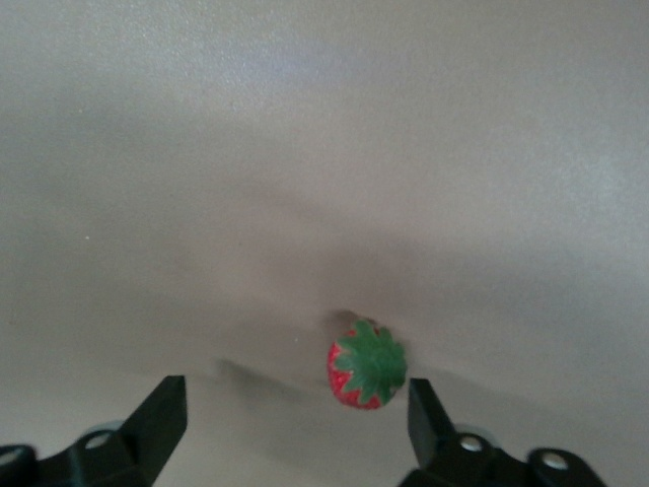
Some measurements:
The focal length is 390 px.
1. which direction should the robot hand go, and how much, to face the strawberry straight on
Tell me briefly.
It needs 1.0 inches to the right and 0.8 inches up.
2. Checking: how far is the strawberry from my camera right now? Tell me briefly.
It's about 5.5 inches away.
